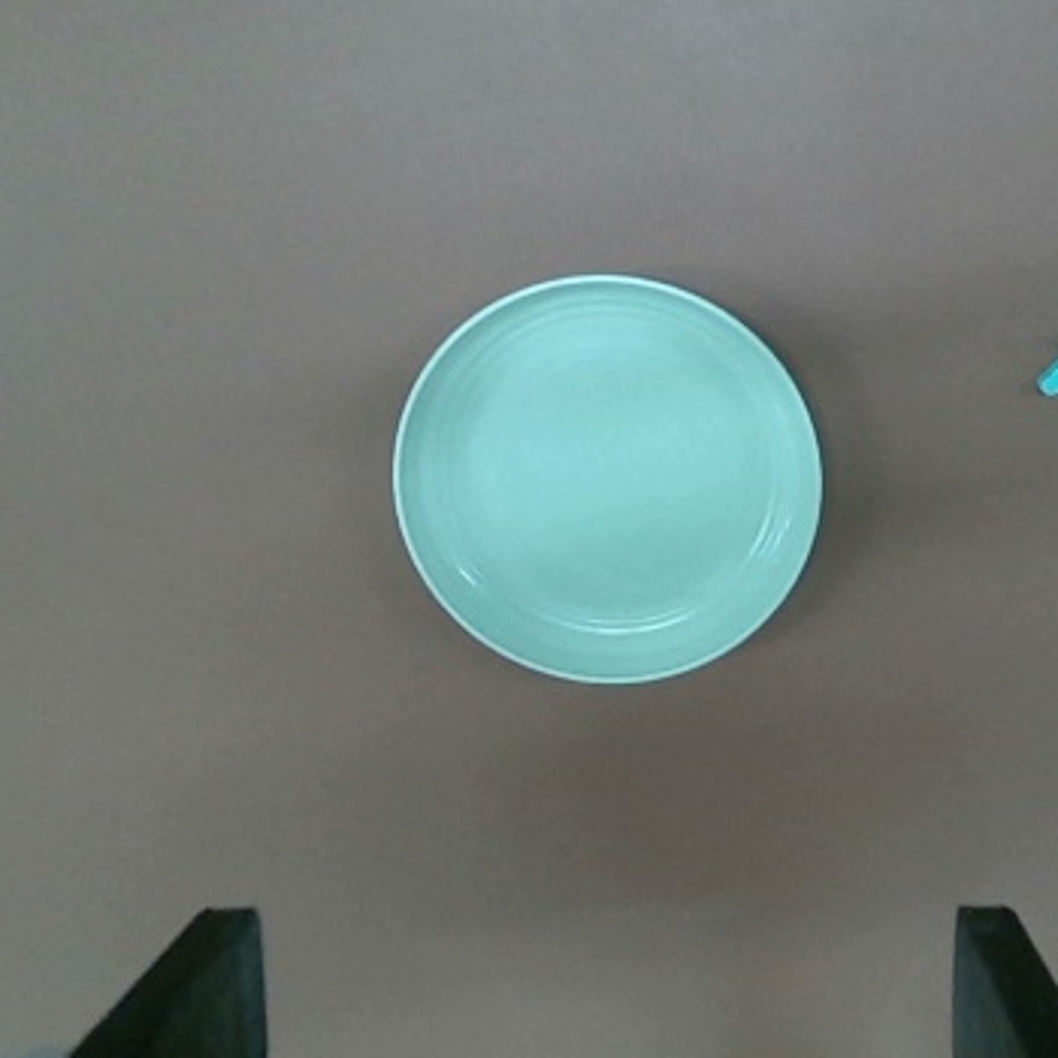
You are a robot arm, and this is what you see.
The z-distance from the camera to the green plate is 0.556 m.
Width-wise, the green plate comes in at 0.197 m.
